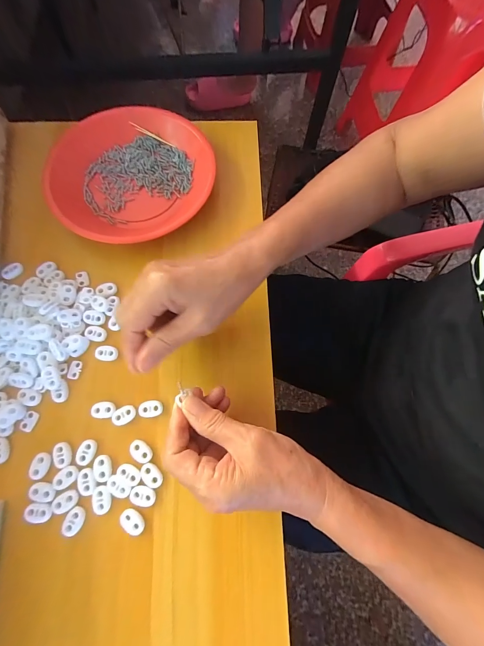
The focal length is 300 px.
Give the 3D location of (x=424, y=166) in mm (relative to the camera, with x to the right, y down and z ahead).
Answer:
(169, -144, 277)

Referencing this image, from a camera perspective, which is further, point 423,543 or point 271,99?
point 271,99

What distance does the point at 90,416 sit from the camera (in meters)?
0.29

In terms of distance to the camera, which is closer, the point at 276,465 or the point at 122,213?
the point at 276,465

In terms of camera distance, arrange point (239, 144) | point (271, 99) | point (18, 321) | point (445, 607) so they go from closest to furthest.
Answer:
point (445, 607), point (18, 321), point (239, 144), point (271, 99)

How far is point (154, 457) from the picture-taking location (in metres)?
0.28

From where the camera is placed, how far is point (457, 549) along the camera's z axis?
8.98 inches

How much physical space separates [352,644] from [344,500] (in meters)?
0.75

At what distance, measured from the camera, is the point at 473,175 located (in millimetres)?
260

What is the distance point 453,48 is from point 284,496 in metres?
0.95

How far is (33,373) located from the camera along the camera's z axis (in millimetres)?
296

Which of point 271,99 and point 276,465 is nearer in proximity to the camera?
point 276,465

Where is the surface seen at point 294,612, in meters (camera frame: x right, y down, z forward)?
(0.117, 0.645, 0.669)

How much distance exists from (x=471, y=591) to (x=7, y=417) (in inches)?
15.39

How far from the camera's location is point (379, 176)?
0.970ft

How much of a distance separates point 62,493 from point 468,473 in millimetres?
367

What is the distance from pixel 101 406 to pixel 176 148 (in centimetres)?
32.3

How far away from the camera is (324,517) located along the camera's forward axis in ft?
0.73

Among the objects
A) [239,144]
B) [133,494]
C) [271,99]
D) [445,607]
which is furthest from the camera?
[271,99]

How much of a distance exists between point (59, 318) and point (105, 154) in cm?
22.5

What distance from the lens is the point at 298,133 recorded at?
1.09 meters

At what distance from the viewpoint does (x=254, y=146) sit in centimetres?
41.2

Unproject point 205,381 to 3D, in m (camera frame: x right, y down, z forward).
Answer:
(-0.037, 0.060, 0.305)
